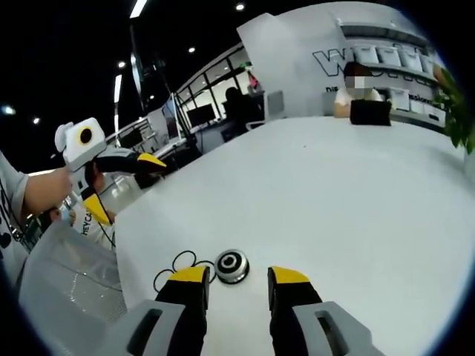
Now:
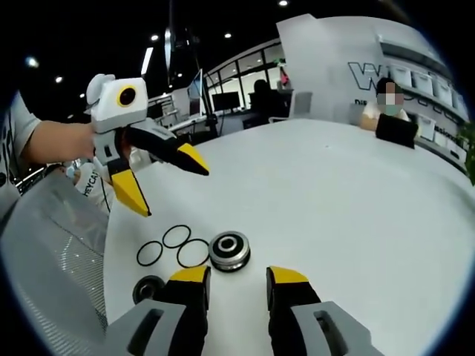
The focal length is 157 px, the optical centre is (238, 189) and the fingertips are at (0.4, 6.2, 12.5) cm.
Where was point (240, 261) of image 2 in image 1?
[241, 273]
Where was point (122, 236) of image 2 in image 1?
[134, 270]
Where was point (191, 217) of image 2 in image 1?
[189, 240]
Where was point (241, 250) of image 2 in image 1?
[241, 264]
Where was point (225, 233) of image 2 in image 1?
[225, 252]
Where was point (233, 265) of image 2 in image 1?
[235, 278]
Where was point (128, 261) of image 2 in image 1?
[146, 291]
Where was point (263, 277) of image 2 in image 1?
[263, 283]
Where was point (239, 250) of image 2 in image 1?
[239, 264]
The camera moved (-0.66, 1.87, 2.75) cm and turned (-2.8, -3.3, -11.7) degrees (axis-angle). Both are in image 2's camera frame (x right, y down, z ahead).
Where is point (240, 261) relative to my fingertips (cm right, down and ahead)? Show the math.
Match in image 1: (241, 273)
Lens distortion: small
Corrected for the turn = (241, 273) rotated by (2.8, 3.3, 11.7) degrees = (234, 263)
Shift in x = 234 - 240 = -6 px, too small to triangulate
Estimated depth ≈ 13.9 cm
Right of the camera ≈ 0.2 cm
Down from the camera ≈ 6.8 cm
Offset = (right, down, depth) - fingertips = (0.2, 6.8, 13.9) - (0.4, 6.2, 12.5) = (-0.2, 0.6, 1.4) cm
Between the fingers? maybe
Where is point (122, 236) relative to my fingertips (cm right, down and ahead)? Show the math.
Match in image 1: (134, 270)
Lens distortion: too large to triangulate
Estimated depth ≈ 20.5 cm
Right of the camera ≈ -19.8 cm
Down from the camera ≈ 8.0 cm
Offset = (right, down, depth) - fingertips = (-19.8, 8.0, 20.5) - (0.4, 6.2, 12.5) = (-20.2, 1.8, 8.0) cm
Between the fingers? no
